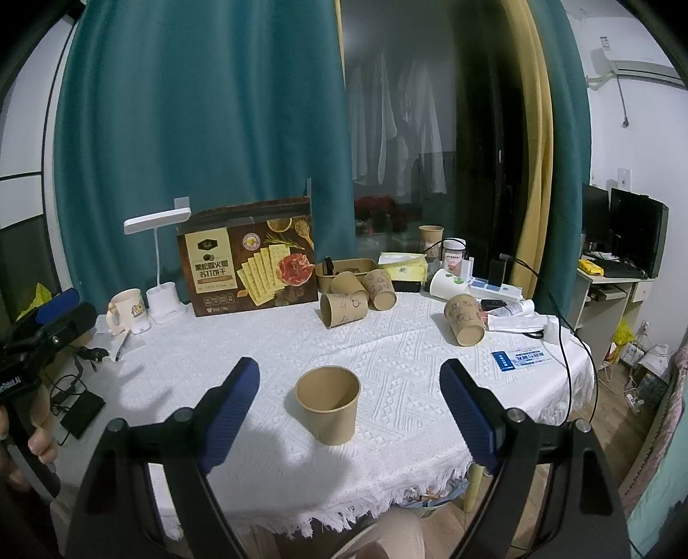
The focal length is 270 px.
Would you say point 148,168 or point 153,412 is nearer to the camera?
point 153,412

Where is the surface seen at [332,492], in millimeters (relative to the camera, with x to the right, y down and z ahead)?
(-16, 229, 230)

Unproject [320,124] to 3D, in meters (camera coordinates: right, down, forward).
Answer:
(-0.067, -0.414, 0.577)

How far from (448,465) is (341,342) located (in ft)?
1.009

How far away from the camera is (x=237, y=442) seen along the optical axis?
29.0 cm

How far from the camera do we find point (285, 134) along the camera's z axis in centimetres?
60.9

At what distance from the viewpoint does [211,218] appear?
1.770ft

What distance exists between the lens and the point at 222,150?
0.572m

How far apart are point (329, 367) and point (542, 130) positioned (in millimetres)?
1102

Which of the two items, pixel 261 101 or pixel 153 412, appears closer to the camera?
pixel 153 412

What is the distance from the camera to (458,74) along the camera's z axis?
3.203 ft

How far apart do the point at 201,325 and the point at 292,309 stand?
9.28 inches

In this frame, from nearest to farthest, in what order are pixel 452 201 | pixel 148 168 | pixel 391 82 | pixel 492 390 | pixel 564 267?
pixel 492 390
pixel 148 168
pixel 564 267
pixel 391 82
pixel 452 201

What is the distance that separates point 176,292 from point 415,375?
661mm

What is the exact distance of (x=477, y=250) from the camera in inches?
47.93

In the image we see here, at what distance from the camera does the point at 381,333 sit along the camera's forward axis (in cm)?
52.7

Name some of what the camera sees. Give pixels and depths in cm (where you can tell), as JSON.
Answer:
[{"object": "brown tray", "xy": [342, 265]}, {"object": "blue card", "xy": [523, 359], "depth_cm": 39.6}, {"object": "mug", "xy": [127, 308], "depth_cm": 51.6}, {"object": "white desk lamp", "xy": [166, 303], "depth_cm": 60.2}, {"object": "brown paper cup", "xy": [329, 404]}, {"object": "white tablecloth", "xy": [387, 344], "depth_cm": 49.2}]

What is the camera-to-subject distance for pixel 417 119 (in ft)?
3.850
